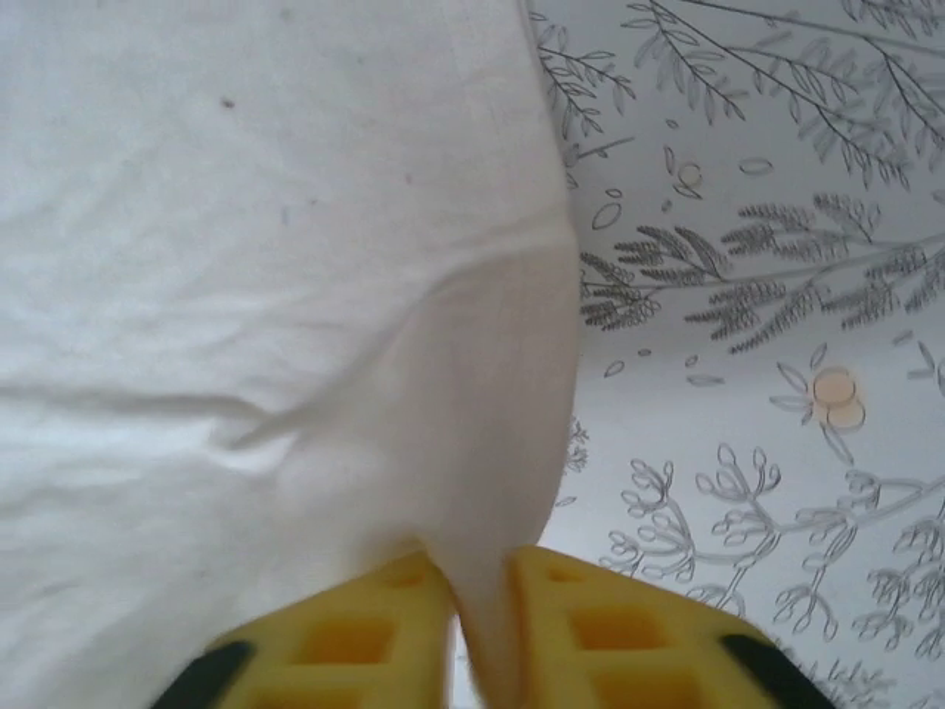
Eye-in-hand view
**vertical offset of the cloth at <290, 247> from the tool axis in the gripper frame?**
up: 1.2 inches

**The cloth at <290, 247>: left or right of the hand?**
left

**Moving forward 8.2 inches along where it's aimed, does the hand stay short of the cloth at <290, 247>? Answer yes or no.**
no

